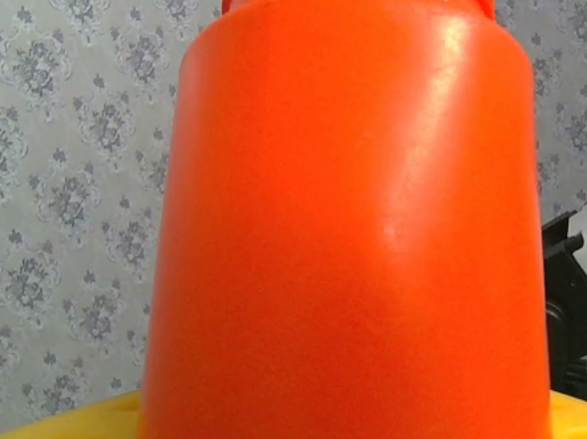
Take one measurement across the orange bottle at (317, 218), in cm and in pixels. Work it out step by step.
Actual size ≈ 4.6 cm
Edge pixels: (164, 218), (538, 218)
Size in pixels = 538 - 164 = 374 px
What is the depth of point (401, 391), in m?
0.048
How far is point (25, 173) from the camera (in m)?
0.488
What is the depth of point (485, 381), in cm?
5.2
